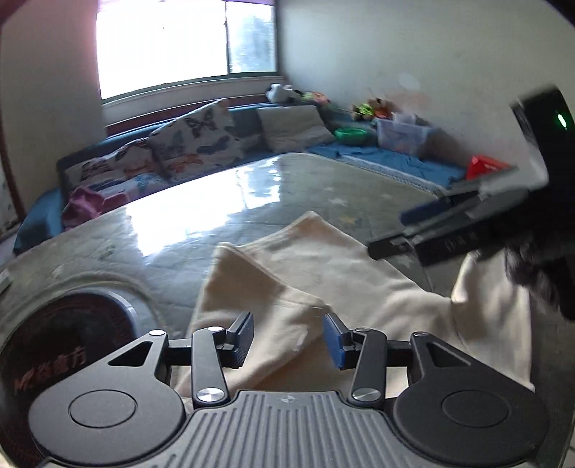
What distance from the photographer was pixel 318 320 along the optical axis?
17.3 centimetres

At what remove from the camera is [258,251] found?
0.289 meters

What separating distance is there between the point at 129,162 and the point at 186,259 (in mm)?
1480

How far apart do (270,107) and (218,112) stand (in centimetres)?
48.2

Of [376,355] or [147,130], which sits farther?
[147,130]

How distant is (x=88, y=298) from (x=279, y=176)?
0.383 meters

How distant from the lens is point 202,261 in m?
0.276

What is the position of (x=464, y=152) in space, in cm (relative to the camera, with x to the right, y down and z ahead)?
(130.4, -74.6, 156.3)

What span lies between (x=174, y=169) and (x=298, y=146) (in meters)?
0.948

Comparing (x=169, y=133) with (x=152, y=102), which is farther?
(x=152, y=102)

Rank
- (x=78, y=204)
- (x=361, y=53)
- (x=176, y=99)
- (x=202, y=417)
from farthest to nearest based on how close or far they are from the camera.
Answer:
(x=176, y=99), (x=361, y=53), (x=78, y=204), (x=202, y=417)

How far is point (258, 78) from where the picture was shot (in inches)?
95.98

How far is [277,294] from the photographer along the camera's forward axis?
8.17 inches

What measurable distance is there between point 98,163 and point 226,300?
160.2 centimetres

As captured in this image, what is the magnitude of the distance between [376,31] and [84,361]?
2568mm

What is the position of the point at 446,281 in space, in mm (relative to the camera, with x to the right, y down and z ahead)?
(163, 29, 239)

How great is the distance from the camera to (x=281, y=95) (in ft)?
6.663

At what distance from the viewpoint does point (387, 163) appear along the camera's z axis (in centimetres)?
153.0

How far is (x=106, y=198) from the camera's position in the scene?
1081mm

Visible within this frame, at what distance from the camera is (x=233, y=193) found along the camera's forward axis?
42.9cm

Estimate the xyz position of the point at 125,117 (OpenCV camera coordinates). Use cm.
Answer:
(-142.6, -119.0, 181.4)

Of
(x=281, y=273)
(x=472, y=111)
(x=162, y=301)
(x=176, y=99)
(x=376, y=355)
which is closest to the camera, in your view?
(x=376, y=355)

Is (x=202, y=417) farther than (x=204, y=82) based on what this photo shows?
No
